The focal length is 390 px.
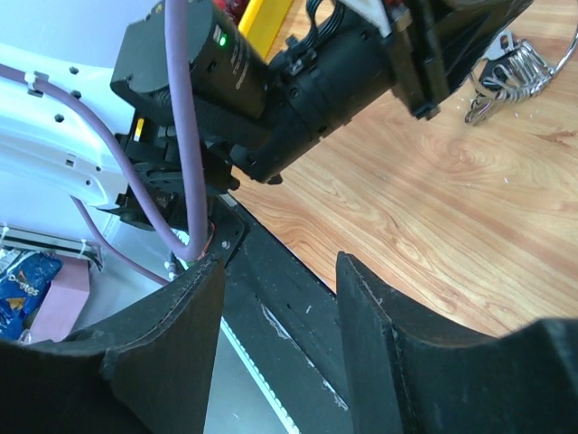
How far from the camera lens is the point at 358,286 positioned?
106 millimetres

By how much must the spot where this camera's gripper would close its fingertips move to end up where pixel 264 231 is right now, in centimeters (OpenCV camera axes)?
(-2.0, 0.1, 31.9)

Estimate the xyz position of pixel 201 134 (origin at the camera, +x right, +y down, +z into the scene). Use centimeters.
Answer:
(-4.9, -4.6, 21.5)

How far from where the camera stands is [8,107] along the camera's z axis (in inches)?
9.16

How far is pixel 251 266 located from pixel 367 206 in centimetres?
16.4

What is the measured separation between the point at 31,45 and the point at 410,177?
63.0 centimetres

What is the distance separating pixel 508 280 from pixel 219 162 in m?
0.221

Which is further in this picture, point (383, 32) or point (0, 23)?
point (0, 23)

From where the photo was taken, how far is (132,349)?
61 millimetres

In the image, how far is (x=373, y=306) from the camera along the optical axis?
0.091 m

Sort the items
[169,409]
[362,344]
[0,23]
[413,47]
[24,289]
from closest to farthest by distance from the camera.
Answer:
[169,409]
[362,344]
[413,47]
[0,23]
[24,289]

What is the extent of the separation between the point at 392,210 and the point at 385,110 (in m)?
0.107

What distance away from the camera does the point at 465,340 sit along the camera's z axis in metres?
0.064

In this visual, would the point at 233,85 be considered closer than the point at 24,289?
Yes

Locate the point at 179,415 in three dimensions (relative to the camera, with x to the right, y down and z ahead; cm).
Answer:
(-2.5, 4.5, 8.6)

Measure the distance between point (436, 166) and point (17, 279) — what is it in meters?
0.748

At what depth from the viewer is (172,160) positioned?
25.7cm

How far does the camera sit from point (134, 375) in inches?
2.39

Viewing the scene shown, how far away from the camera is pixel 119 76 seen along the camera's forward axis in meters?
0.189

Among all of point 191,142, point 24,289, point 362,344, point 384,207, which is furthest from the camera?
point 24,289

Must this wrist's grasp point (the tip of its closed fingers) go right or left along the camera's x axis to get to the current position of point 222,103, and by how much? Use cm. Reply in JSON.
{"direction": "left", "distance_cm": 2.3}

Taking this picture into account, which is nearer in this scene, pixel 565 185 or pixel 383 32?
pixel 383 32

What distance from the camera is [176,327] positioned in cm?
8.4

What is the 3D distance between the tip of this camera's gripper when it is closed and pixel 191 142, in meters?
0.067

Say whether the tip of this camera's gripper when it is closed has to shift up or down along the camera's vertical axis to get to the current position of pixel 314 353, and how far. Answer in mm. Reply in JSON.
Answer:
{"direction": "down", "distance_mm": 112}

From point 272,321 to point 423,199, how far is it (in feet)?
0.657

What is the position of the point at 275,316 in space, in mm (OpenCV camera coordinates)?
(-15, 106, 417)
